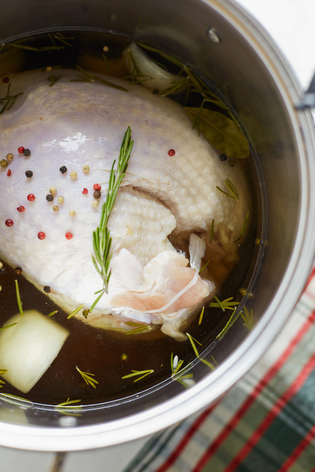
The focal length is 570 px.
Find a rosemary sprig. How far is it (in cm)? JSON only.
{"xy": [105, 213], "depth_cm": 36.7}
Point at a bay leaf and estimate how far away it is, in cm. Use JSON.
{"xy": [220, 131], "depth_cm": 41.7}
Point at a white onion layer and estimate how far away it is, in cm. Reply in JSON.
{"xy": [149, 70], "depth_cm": 41.9}
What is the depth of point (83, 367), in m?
0.418
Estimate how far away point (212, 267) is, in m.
0.425
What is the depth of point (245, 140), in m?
0.422
